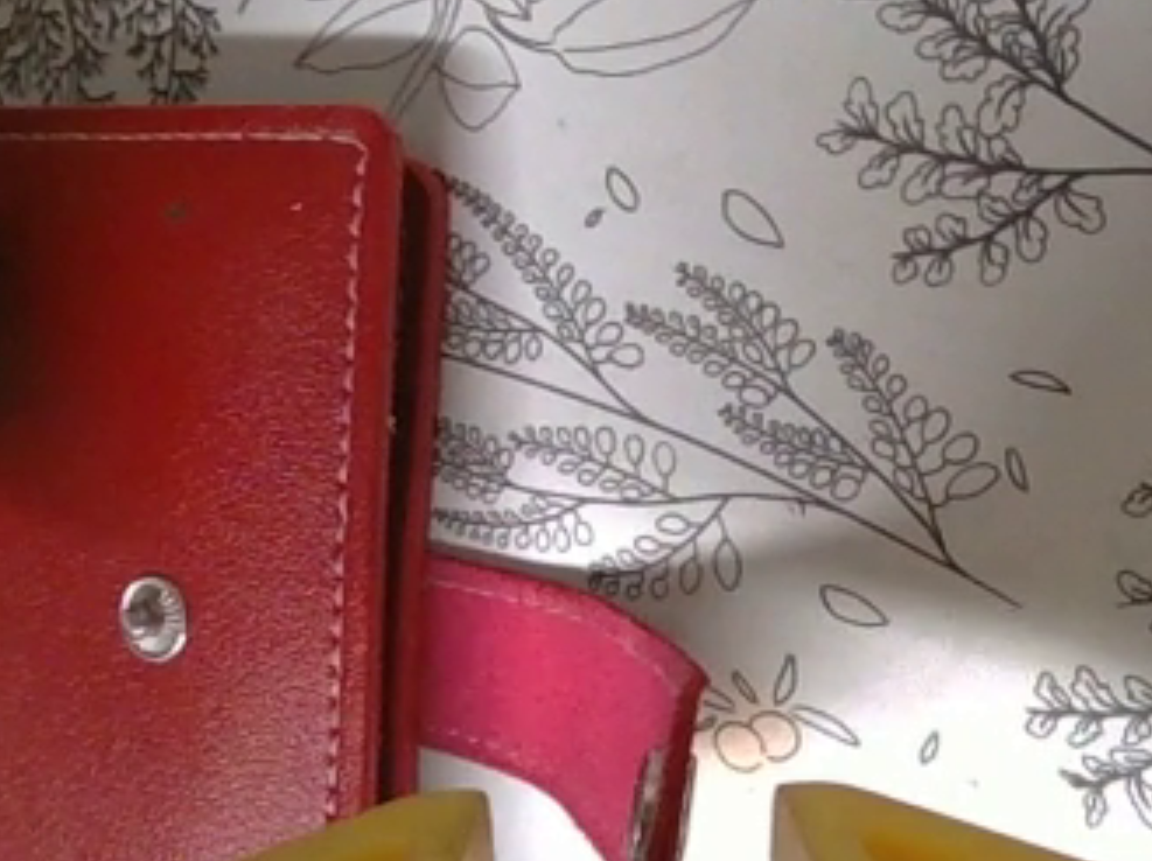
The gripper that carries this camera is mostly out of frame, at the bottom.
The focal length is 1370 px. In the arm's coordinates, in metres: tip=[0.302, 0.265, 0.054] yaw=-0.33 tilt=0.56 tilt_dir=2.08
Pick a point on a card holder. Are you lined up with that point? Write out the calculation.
Card holder: pixel (134, 540)
Spot straight below the gripper: (803, 673)
Error right in the picture ≈ -0.065 m
Error up in the picture ≈ 0.011 m
Picture right, in the arm's axes = (cos(yaw), sin(yaw)) = (cos(-0.33), sin(-0.33)) = (0.946, -0.324)
Picture up, in the arm's axes = (-sin(yaw), cos(yaw)) = (0.324, 0.946)
Move = error right × picture right + error up × picture up = -0.065 × (0.946, -0.324) + 0.011 × (0.324, 0.946) = (-0.058, 0.031) m
New position = tip + move = (0.302, 0.265) + (-0.058, 0.031) = (0.244, 0.296) m
Distance to move = √((-0.058)² + 0.031²) = 0.066 m
Lined up (within 0.02 m)? 0.066 ≥ 0.02, so no
